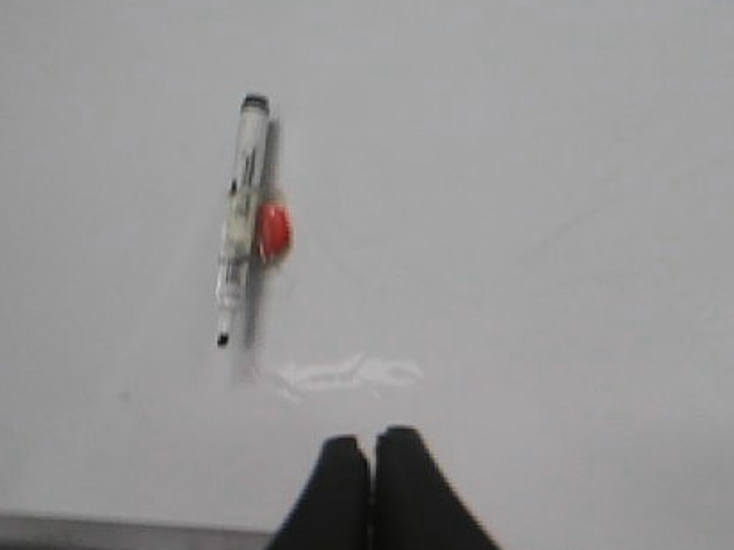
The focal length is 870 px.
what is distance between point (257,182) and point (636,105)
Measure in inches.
roughly 7.7 inches
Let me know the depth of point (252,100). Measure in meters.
roughly 0.463 meters
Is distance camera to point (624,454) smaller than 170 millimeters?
no
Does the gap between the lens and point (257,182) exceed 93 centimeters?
no
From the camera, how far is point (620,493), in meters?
roughly 0.353 meters
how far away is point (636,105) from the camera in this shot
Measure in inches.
roughly 14.4 inches
